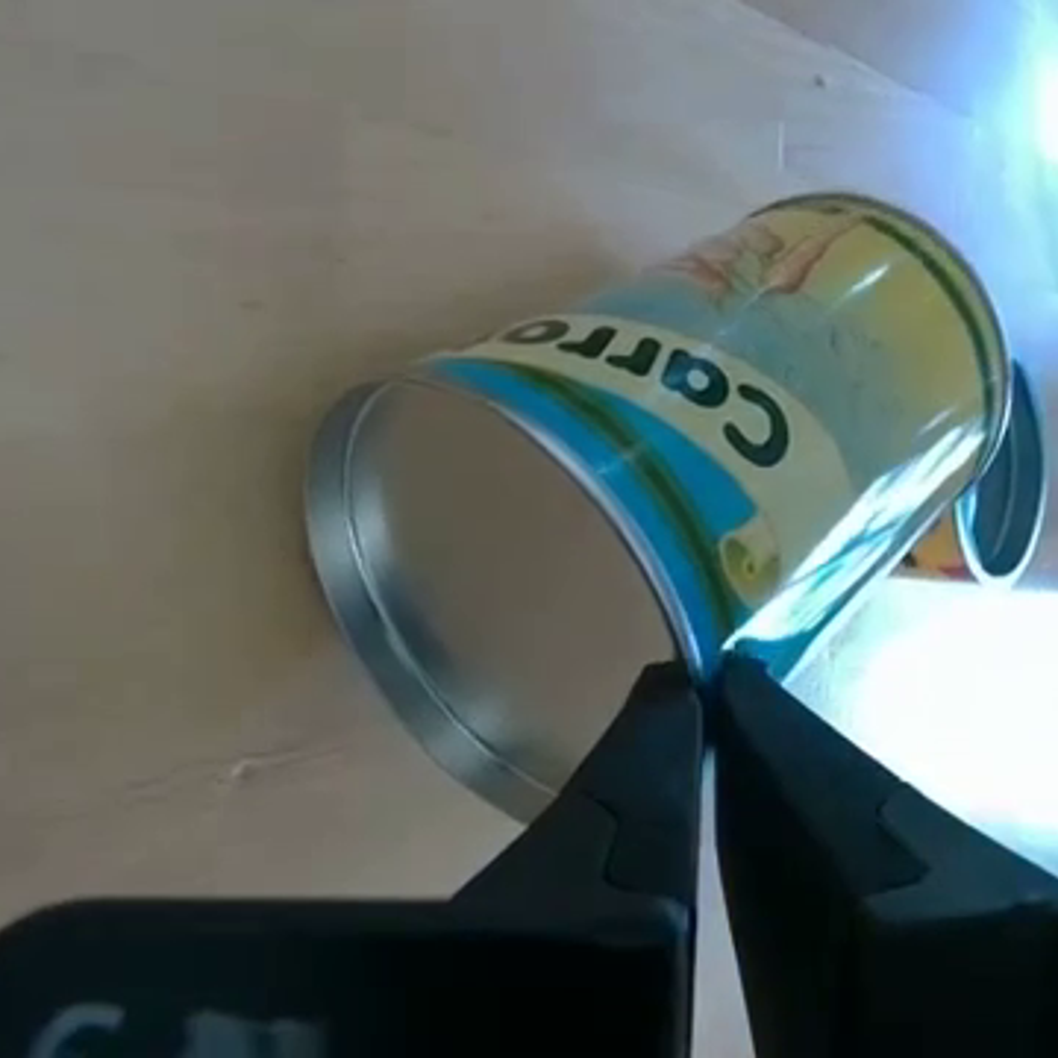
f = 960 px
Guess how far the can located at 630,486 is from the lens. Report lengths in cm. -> 10.3 cm
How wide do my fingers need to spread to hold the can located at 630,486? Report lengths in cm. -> 5.3 cm
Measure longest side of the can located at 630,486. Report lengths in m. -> 0.115 m
